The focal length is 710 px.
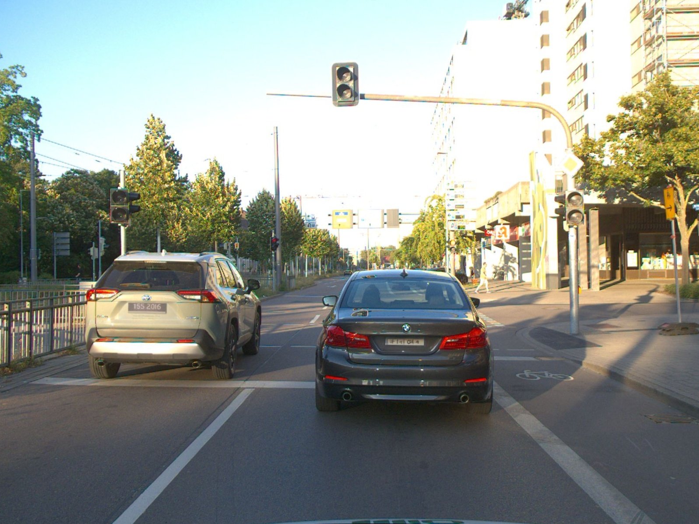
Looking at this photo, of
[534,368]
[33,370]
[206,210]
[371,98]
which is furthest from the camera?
[206,210]

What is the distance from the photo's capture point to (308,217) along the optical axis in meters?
75.0

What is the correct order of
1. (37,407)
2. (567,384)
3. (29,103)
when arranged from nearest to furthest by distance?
(37,407)
(567,384)
(29,103)

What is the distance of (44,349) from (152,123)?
15.1 metres

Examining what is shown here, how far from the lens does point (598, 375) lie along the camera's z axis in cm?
998

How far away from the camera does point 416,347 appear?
21.2 feet

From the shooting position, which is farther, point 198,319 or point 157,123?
point 157,123

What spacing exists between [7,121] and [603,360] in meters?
63.2

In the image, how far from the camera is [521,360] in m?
11.5

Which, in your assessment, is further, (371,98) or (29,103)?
(29,103)

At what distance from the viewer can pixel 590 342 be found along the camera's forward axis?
44.9ft

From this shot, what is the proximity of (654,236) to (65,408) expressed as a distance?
5239 centimetres

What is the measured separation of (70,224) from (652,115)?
196 ft

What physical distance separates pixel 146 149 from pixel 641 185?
2309 centimetres

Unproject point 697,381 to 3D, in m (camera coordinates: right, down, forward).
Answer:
(4.25, 1.39, 8.49)

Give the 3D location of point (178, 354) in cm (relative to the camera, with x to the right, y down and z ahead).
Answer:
(-208, 107, 863)

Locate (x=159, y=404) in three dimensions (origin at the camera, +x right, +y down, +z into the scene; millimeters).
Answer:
(-2093, 1498, 7861)

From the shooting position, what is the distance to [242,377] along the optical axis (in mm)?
9691

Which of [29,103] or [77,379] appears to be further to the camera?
[29,103]

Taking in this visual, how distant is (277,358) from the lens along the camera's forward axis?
11.6 metres

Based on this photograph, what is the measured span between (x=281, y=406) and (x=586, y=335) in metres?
9.33

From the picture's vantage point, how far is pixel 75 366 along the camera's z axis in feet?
34.6

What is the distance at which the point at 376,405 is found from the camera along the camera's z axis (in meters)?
7.48
